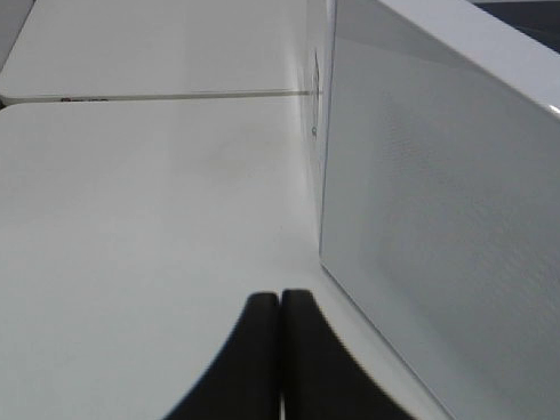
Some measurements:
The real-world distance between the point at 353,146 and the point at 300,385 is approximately twenty-seven centimetres.
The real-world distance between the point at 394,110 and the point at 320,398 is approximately twenty-three centimetres.
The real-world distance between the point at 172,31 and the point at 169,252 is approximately thirty-four centimetres.
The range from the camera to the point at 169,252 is forty-eight centimetres.
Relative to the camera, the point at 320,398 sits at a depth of eight centimetres.
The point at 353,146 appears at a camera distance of thirty-four centimetres.
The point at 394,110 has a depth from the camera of twenty-nine centimetres.
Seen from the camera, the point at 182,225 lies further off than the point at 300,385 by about forty-one centimetres.
